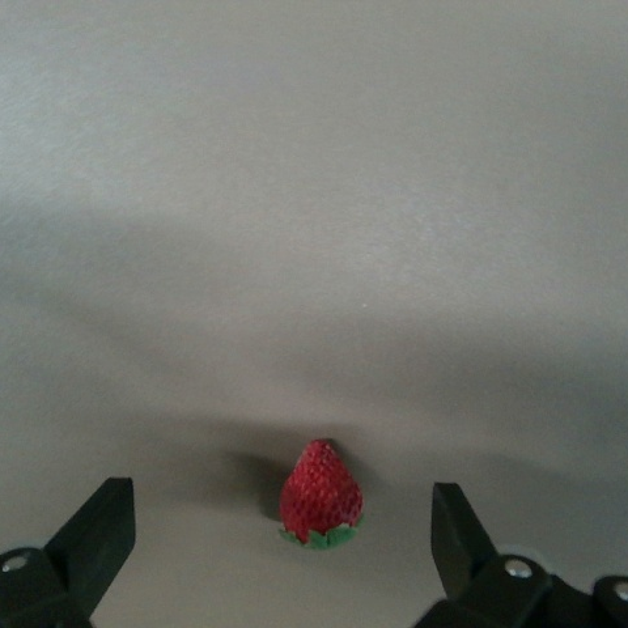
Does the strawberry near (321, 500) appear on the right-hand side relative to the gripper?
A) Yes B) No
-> A) Yes
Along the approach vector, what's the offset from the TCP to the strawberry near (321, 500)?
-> 1.2 cm
